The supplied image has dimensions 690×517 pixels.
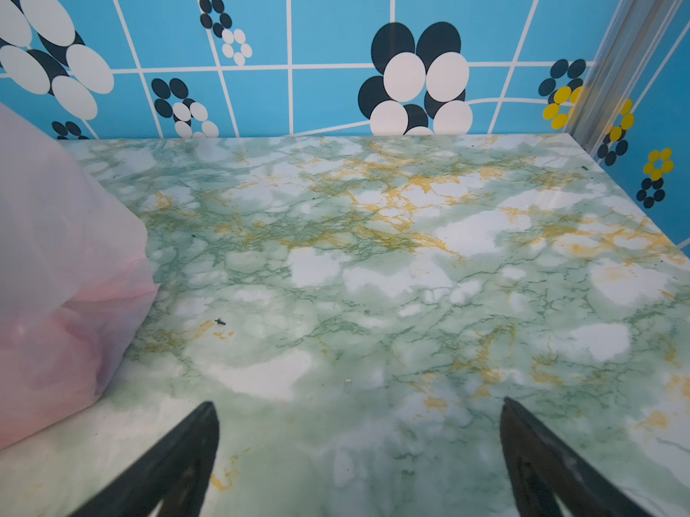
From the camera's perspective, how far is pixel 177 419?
173mm

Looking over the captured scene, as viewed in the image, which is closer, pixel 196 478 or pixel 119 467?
pixel 196 478

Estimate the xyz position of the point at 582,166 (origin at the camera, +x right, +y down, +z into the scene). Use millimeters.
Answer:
(265, -96, 306)

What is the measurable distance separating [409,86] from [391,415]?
0.373 meters

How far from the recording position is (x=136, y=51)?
15.04 inches

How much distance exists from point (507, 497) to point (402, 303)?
0.113 metres

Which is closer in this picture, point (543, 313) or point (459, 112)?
point (543, 313)

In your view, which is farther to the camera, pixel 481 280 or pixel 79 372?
pixel 481 280

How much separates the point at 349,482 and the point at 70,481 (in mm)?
144

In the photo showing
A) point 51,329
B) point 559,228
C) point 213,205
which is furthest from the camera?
point 213,205

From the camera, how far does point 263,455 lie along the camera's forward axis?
15.8cm

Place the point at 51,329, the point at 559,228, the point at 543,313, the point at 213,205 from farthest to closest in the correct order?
the point at 213,205
the point at 559,228
the point at 543,313
the point at 51,329

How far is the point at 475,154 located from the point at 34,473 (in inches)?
16.79

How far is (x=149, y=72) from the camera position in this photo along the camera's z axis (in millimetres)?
396

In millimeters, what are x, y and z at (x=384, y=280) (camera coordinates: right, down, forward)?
(32, 16, 226)

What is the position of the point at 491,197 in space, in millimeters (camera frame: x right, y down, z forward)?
(148, -58, 283)

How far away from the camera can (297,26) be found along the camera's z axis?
1.135ft

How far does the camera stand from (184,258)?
0.840 feet

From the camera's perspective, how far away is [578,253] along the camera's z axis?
0.753 ft

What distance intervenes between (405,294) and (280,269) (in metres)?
0.103

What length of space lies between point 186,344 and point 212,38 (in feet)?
1.171

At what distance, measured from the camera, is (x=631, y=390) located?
0.532 ft

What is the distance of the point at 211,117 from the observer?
42.9 cm
